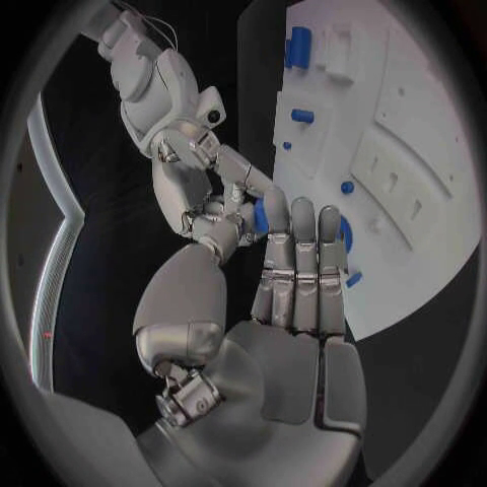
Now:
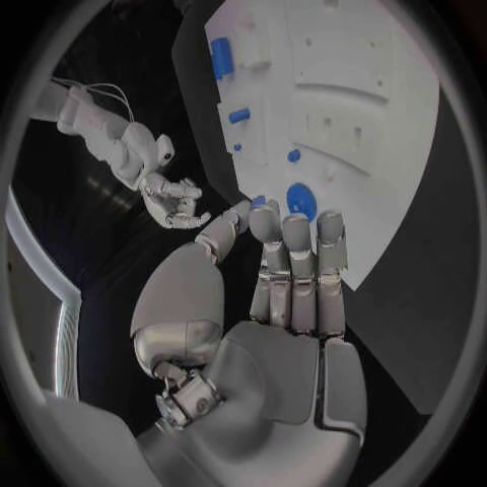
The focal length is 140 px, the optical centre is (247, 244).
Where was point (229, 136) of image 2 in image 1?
[280, 130]
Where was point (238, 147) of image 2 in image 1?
[288, 146]
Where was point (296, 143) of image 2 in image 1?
[354, 177]
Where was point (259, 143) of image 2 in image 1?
[313, 154]
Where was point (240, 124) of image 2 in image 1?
[300, 125]
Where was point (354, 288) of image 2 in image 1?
[357, 338]
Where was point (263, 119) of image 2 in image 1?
[325, 133]
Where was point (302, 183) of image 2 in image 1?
[345, 217]
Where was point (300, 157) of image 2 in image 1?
[353, 193]
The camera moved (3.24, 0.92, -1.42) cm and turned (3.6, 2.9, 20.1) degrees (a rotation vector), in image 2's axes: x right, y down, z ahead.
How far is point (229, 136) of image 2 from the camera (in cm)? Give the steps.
Same point in image 1: (280, 130)
Lens distortion: too large to triangulate
Estimated depth ≈ 28.7 cm
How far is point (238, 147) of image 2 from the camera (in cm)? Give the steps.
Same point in image 1: (288, 146)
Lens distortion: too large to triangulate
Estimated depth ≈ 27.2 cm
